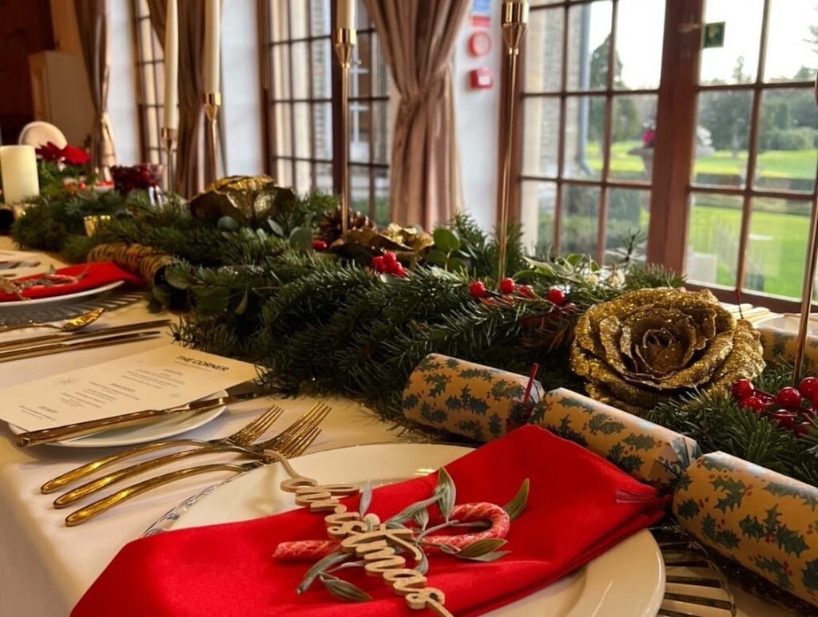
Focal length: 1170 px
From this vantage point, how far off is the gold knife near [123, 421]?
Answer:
893 mm
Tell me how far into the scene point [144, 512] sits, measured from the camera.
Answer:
794 mm
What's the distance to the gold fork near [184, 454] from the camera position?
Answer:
852 mm
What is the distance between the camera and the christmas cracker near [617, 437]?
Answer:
754 mm
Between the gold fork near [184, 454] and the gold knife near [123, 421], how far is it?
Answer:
71 mm
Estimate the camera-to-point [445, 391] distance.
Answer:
863 mm
